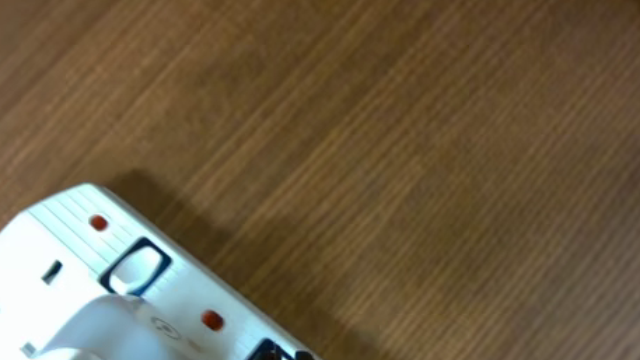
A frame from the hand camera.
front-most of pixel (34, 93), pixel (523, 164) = pixel (523, 164)
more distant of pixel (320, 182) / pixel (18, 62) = pixel (18, 62)
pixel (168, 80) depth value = 19.0 cm
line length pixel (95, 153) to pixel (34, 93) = 4.9 cm
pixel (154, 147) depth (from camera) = 18.2 cm
